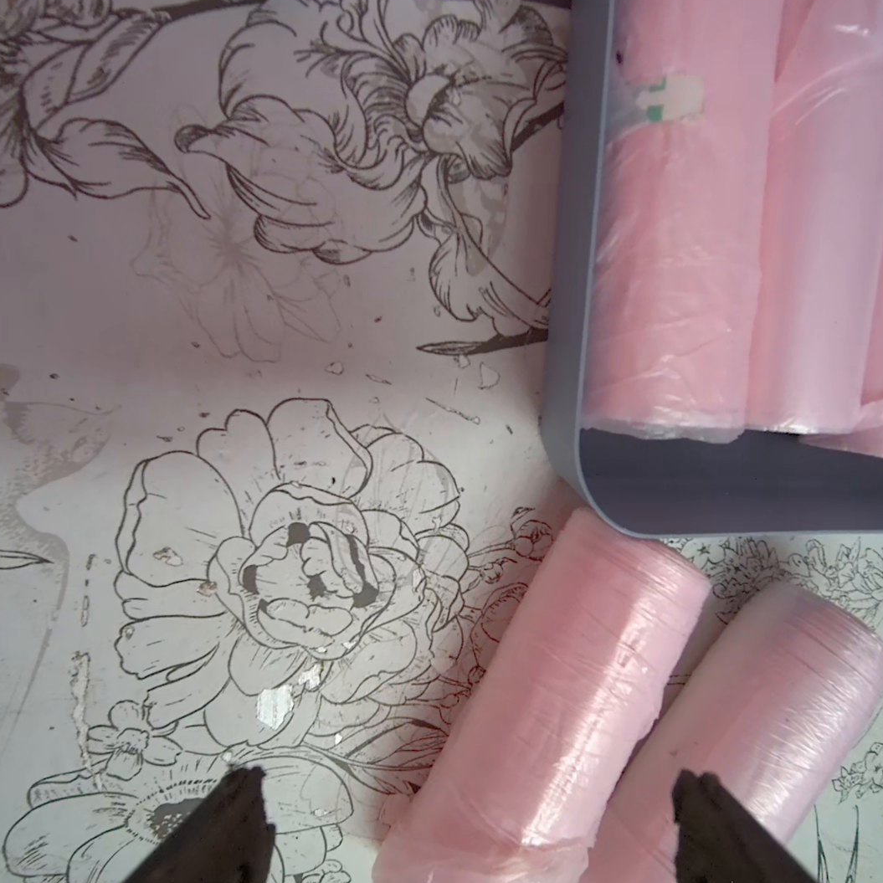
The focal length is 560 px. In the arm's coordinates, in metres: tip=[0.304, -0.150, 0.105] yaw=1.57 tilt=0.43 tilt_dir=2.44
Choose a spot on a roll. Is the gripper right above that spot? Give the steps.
Roll: at (482, 854)
Spot straight below the gripper: (394, 608)
Gap right in the image ≈ 0.016 m
Gap up in the image ≈ -0.053 m
Image right, in the arm's axes = (cos(yaw), sin(yaw)) = (cos(1.57), sin(1.57)) = (0.001, 1.000)
Image up, in the arm's axes = (-sin(yaw), cos(yaw)) = (-1.000, 0.001)
Move = gap right · image right + gap up · image up = 0.016 · (0.001, 1.000) + (-0.053) · (-1.000, 0.001) = (0.053, 0.016) m
Goal = tip + move = (0.304, -0.150) + (0.053, 0.016) = (0.357, -0.134) m
Length of the move = √(0.053² + 0.016²) = 0.055 m
Lined up (within 0.02 m)? 0.055 ≥ 0.02, so no
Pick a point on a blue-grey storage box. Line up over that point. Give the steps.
Blue-grey storage box: at (756, 484)
Spot straight below the gripper: (394, 608)
Gap right in the image ≈ 0.133 m
Gap up in the image ≈ 0.035 m
Image right, in the arm's axes = (cos(yaw), sin(yaw)) = (cos(1.57), sin(1.57)) = (0.001, 1.000)
Image up, in the arm's axes = (-sin(yaw), cos(yaw)) = (-1.000, 0.001)
Move = gap right · image right + gap up · image up = 0.133 · (0.001, 1.000) + 0.035 · (-1.000, 0.001) = (-0.035, 0.133) m
Goal = tip + move = (0.304, -0.150) + (-0.035, 0.133) = (0.269, -0.017) m
Length of the move = √((-0.035)² + 0.133²) = 0.138 m
Lined up to begin with (within 0.02 m)? 0.138 ≥ 0.02, so no
